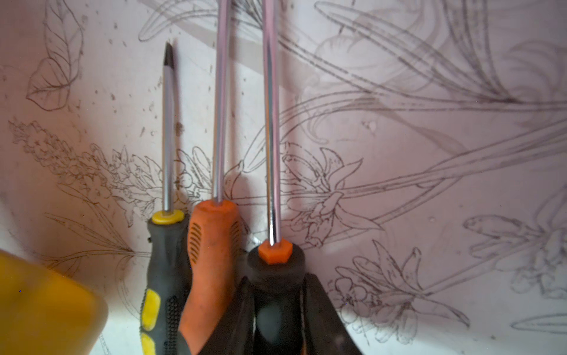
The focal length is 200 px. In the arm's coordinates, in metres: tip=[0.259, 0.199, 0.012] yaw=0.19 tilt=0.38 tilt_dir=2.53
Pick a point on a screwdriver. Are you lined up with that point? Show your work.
Screwdriver: at (168, 289)
Where the gripper would land: (280, 288)
Offset right in the picture ≈ -0.054 m
Offset up in the picture ≈ -0.004 m
Picture right, in the arm's axes = (cos(yaw), sin(yaw)) = (cos(0.19), sin(0.19)) = (0.982, 0.189)
Picture up, in the arm's axes = (-sin(yaw), cos(yaw)) = (-0.189, 0.982)
Move = offset right · picture right + offset up · picture up = -0.054 · (0.982, 0.189) + (-0.004) · (-0.189, 0.982) = (-0.052, -0.014) m
Goal = tip + move = (0.259, 0.199) + (-0.052, -0.014) = (0.207, 0.185) m
Length of the move = √((-0.052)² + (-0.014)²) = 0.054 m
Lined up (within 0.02 m)? 0.054 ≥ 0.02, so no
